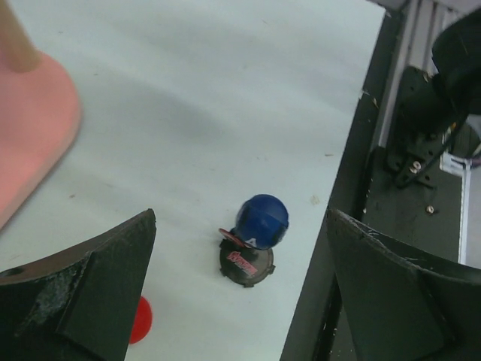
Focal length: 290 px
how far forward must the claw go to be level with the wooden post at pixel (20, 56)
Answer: approx. 20.5 cm
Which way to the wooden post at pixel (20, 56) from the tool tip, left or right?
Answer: left
